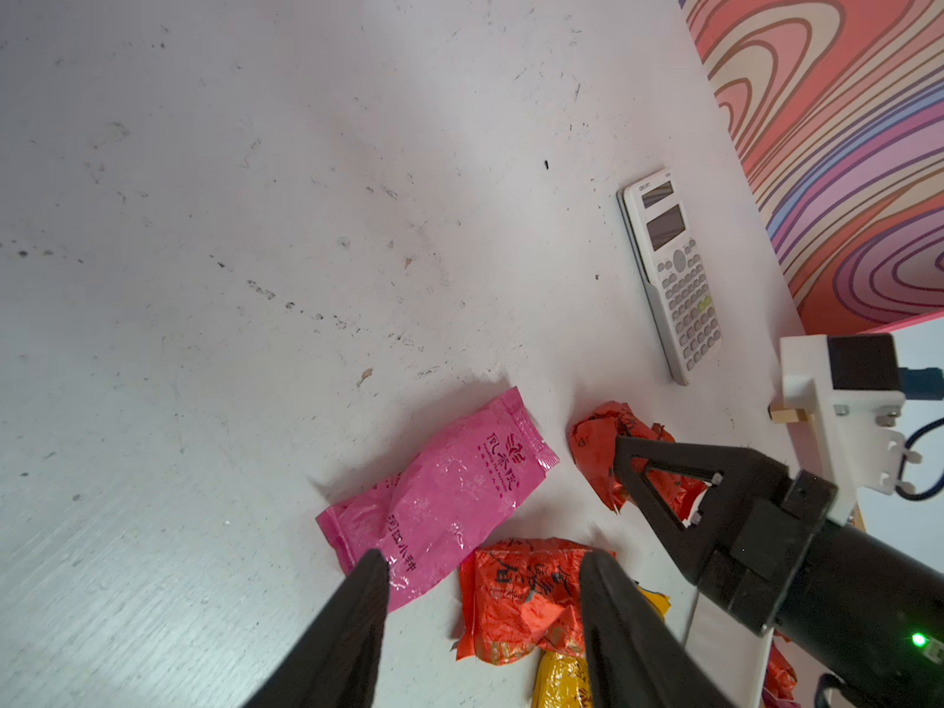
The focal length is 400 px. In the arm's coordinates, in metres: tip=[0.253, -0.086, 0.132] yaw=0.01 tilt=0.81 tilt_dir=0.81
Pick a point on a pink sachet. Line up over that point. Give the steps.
Pink sachet: at (428, 514)
Spot straight below the gripper: (336, 476)
Offset right in the picture ~ 0.034 m
Offset up in the picture ~ -0.015 m
Picture right, in the arm's axes = (cos(yaw), sin(yaw)) = (cos(0.01), sin(0.01)) = (1.000, 0.010)
Picture up, in the arm's axes = (-sin(yaw), cos(yaw)) = (-0.010, 1.000)
Move = offset right * picture right + offset up * picture up = 0.034 * (1.000, 0.010) + (-0.015) * (-0.010, 1.000) = (0.034, -0.015) m
New position = tip + move = (0.253, -0.086) + (0.034, -0.015) = (0.287, -0.101) m
Distance to move = sqrt(0.034**2 + (-0.015)**2) = 0.037 m
Lined up before moving (within 0.02 m)? 0.037 >= 0.02, so no
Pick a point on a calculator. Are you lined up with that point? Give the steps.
Calculator: at (664, 244)
Spot straight below the gripper: (336, 476)
Offset right in the picture ~ 0.264 m
Offset up in the picture ~ 0.152 m
Picture right, in the arm's axes = (cos(yaw), sin(yaw)) = (cos(0.01), sin(0.01)) = (1.000, 0.010)
Picture up, in the arm's axes = (-sin(yaw), cos(yaw)) = (-0.010, 1.000)
Move = offset right * picture right + offset up * picture up = 0.264 * (1.000, 0.010) + 0.152 * (-0.010, 1.000) = (0.262, 0.155) m
New position = tip + move = (0.253, -0.086) + (0.262, 0.155) = (0.515, 0.069) m
Distance to move = sqrt(0.262**2 + 0.155**2) = 0.304 m
Lined up (within 0.02 m)? 0.304 >= 0.02, so no
